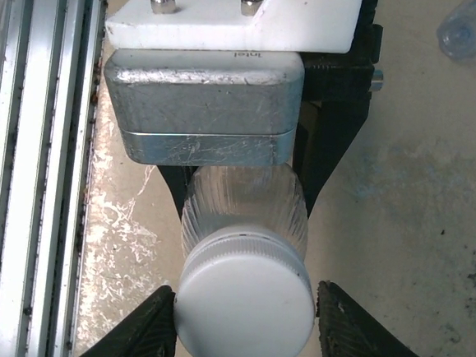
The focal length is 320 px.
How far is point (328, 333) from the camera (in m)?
0.085
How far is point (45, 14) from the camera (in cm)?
29.4
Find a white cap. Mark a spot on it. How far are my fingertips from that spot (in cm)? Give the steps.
Where the fingertips would meet: pixel (248, 300), depth: about 9.6 cm
White cap: pixel (244, 308), depth: about 8.5 cm
Forward = object depth - fingertip depth = 8.5 - 9.6 = -1.1 cm
Right of the fingertips: about -0.1 cm
Down from the fingertips: about -0.2 cm
Distance = sqrt(forward^2 + right^2 + down^2) = sqrt((-1.1)^2 + (-0.1)^2 + (-0.2)^2) = 1.1 cm
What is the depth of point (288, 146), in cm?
7.5
